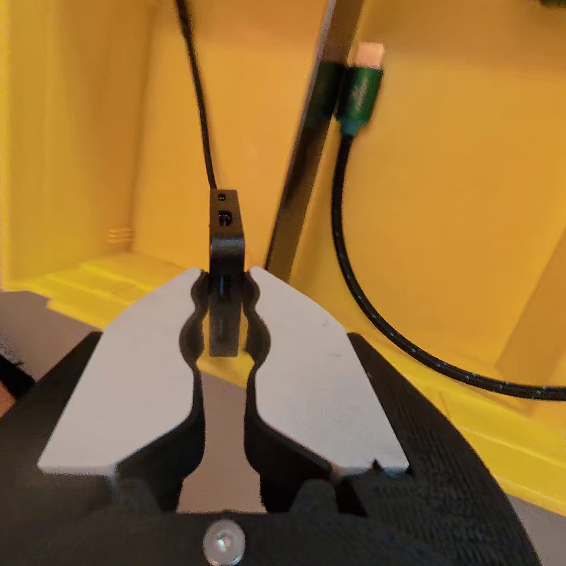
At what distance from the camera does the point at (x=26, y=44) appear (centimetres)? Estimated at 15.7 centimeters.
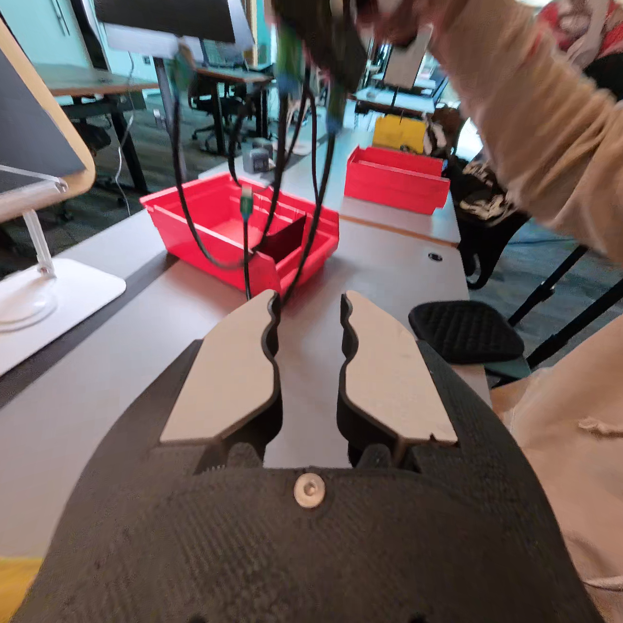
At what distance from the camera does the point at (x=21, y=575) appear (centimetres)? Estimated at 16.7 centimeters.
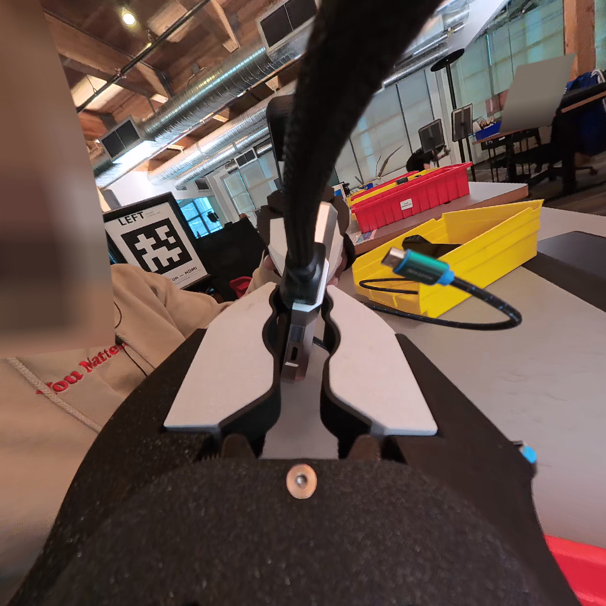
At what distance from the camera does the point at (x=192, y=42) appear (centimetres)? Estimated at 329.9 centimeters.
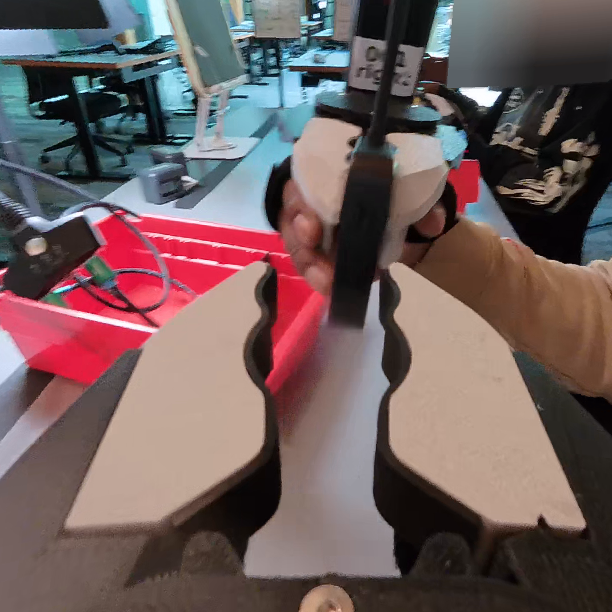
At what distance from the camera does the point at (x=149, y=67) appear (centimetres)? Estimated at 332.4 centimeters.
